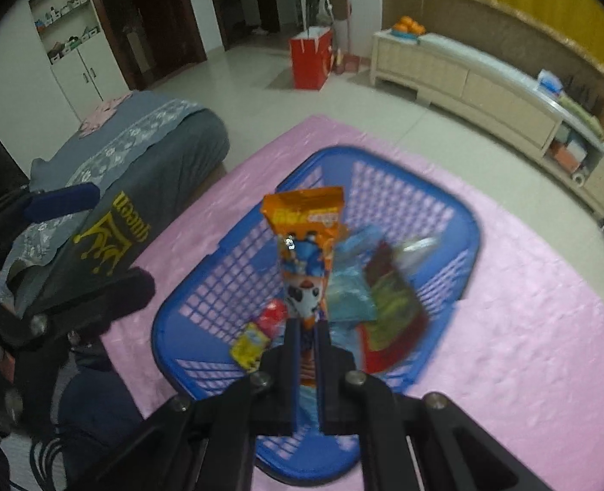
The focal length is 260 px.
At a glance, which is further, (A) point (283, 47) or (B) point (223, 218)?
(A) point (283, 47)

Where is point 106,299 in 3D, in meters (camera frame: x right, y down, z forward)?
(-0.060, 0.015, 0.063)

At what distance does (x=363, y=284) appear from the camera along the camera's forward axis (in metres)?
0.24

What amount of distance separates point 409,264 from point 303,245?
0.15 metres

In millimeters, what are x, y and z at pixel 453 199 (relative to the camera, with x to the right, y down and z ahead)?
(133, -42, 203)

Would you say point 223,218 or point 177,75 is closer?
point 223,218

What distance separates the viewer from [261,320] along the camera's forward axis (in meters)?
0.27

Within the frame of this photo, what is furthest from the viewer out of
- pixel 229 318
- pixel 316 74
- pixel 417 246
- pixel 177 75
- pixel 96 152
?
pixel 177 75

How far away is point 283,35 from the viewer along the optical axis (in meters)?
2.23

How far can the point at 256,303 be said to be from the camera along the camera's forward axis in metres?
0.28

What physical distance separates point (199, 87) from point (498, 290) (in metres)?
2.14

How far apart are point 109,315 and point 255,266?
0.18m

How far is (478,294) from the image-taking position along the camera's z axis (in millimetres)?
275

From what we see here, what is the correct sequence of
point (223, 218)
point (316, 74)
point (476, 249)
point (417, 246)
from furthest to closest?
point (316, 74) → point (223, 218) → point (417, 246) → point (476, 249)

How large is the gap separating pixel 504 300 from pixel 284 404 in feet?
1.11

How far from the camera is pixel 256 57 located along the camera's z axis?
1859mm

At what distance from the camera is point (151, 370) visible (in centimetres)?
26.0

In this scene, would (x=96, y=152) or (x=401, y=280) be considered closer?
(x=401, y=280)

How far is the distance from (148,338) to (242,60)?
237.6cm

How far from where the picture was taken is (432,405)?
0.194 ft

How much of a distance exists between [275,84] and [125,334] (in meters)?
1.66

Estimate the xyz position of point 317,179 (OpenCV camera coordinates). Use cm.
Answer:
(1.5, -6.5, 25.4)

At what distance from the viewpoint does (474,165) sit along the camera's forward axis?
97.1 centimetres
